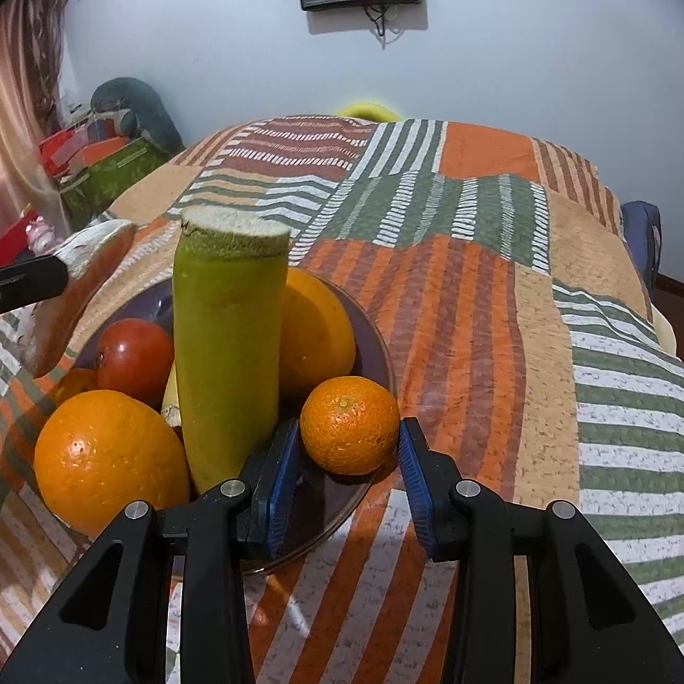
**Question:** Please work out how wide the small mandarin is. Measure in centimeters.
**Answer:** 3.5

**Question:** What depth would a depth sensor at the camera report for the upright green stalk in centimeters?
**Answer:** 8.5

**Question:** Can you tell how far the small mandarin is from the camera in centimeters?
**Answer:** 10.4

**Question:** Depth of the bed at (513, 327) from the viewer in centimeters?
**Answer:** 17.8

